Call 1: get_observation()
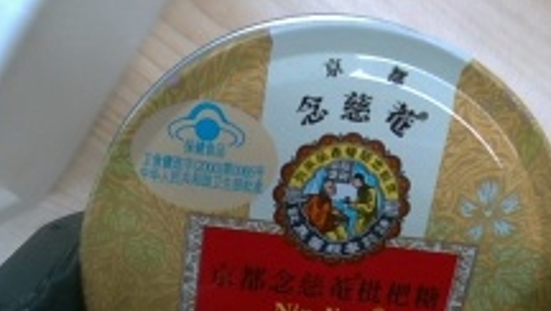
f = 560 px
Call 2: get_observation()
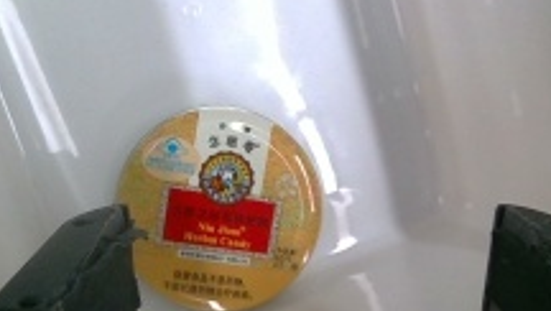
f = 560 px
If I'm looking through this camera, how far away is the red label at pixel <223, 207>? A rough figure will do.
approximately 18 cm
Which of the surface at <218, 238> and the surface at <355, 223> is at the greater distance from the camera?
the surface at <355, 223>
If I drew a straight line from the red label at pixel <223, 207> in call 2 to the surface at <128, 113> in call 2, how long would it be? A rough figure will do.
approximately 5 cm
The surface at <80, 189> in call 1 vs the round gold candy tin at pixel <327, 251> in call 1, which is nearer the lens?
the round gold candy tin at pixel <327, 251> in call 1
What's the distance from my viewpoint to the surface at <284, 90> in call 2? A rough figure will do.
approximately 21 cm
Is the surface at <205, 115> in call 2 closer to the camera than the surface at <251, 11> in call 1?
yes
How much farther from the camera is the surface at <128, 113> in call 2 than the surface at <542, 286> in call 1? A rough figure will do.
13 cm
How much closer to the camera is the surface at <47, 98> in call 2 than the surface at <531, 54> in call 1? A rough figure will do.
3 cm
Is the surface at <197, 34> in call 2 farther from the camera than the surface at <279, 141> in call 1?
yes
